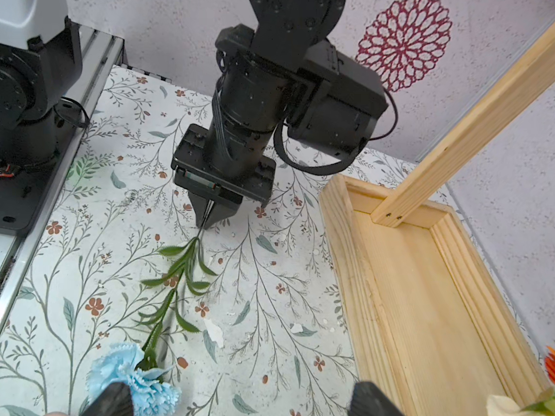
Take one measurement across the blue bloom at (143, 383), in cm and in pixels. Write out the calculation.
Actual size ≈ 7.1 cm
Edge pixels: (91, 368), (179, 394)
Size in pixels = √((179 - 91)² + (394 - 368)²) = 92 px
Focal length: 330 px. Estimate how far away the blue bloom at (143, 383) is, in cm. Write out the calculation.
Distance = focal length · actual size / size in pixels = 330 · 7.1 / 92 = 25.5 cm
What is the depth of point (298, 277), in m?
0.419
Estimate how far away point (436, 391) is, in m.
0.390
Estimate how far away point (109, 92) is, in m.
0.493
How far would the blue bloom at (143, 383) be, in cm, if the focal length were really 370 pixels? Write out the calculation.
Distance = focal length · actual size / size in pixels = 370 · 7.1 / 92 = 28.6 cm
